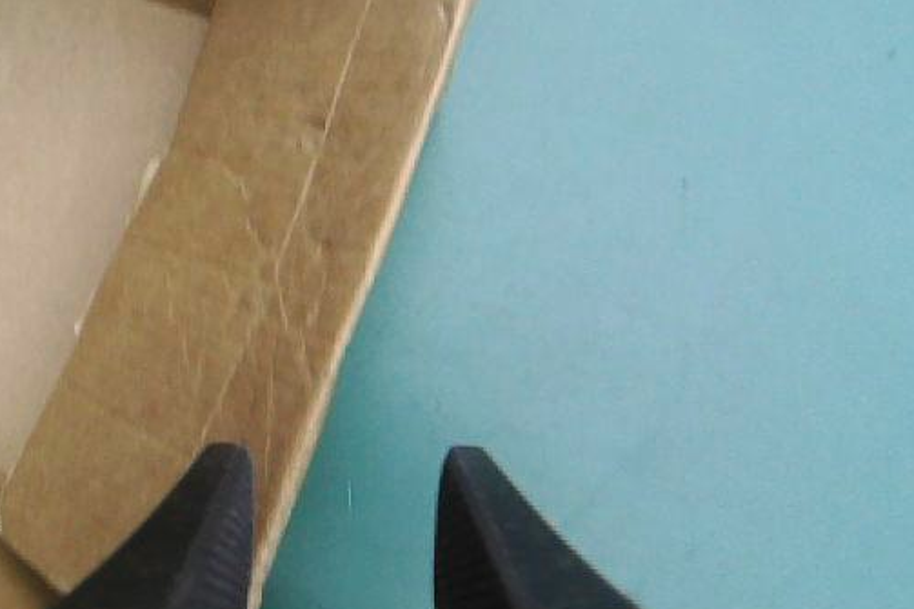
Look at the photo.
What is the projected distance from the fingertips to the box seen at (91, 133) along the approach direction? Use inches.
About 8.1 in along the axis.
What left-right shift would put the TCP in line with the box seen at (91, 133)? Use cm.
That's 8.6 cm left.
